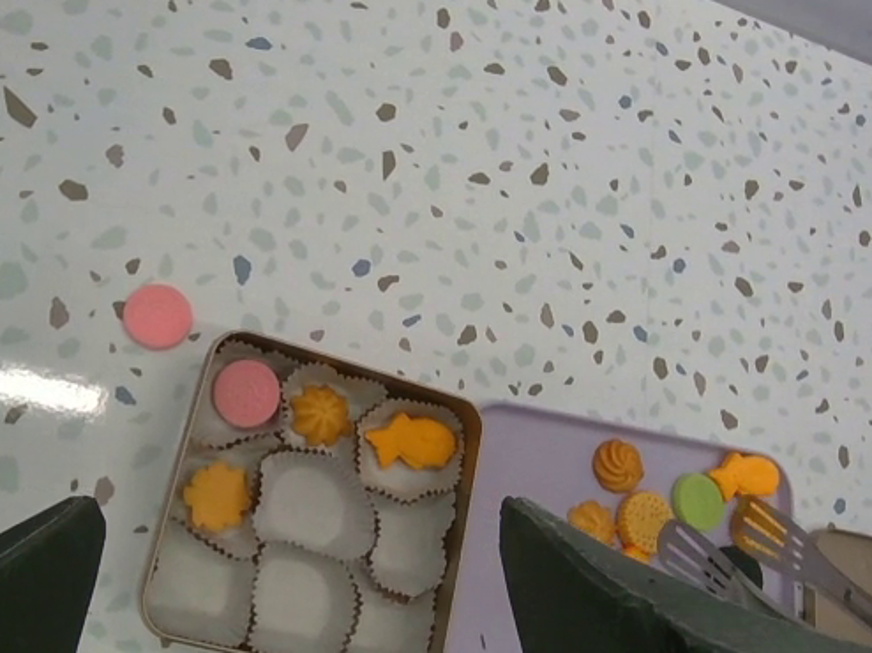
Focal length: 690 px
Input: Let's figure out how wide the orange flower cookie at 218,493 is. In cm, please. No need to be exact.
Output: 4 cm
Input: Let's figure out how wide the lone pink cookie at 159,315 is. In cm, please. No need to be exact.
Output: 5 cm
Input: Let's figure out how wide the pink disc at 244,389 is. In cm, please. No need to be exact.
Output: 4 cm
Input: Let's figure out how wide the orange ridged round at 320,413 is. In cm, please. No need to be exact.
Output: 4 cm
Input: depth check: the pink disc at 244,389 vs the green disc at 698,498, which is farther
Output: Probably the green disc.
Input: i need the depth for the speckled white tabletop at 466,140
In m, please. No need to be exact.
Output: The speckled white tabletop at 466,140 sits about 0.56 m away.
